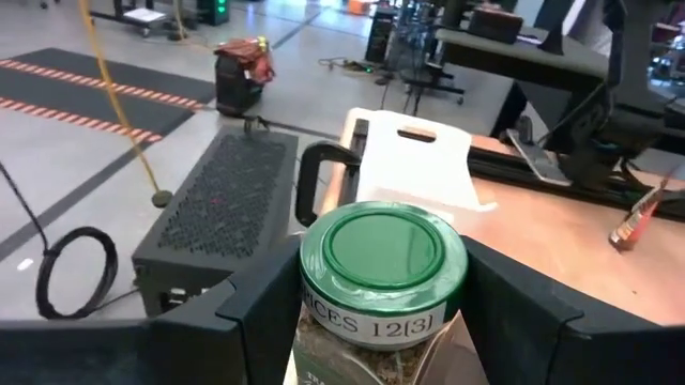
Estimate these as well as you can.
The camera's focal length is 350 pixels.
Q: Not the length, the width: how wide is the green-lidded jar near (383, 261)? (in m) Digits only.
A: 0.038
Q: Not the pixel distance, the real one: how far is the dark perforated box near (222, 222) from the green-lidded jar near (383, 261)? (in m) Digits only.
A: 0.714
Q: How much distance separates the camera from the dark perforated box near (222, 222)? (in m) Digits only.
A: 0.742
